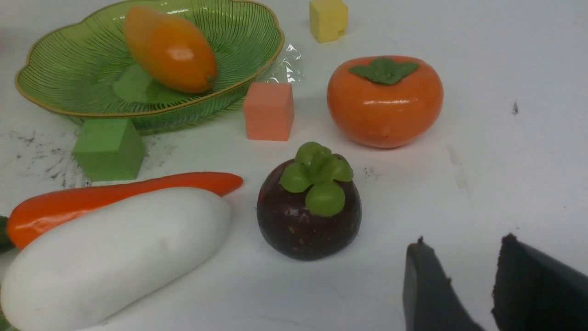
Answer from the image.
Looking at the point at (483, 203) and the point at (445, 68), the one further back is the point at (445, 68).
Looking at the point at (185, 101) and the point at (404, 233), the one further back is the point at (185, 101).
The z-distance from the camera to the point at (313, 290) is 10 inches.
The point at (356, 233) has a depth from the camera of 10 inches.
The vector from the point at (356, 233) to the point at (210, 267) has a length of 4 inches.
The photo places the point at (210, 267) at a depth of 10 inches.
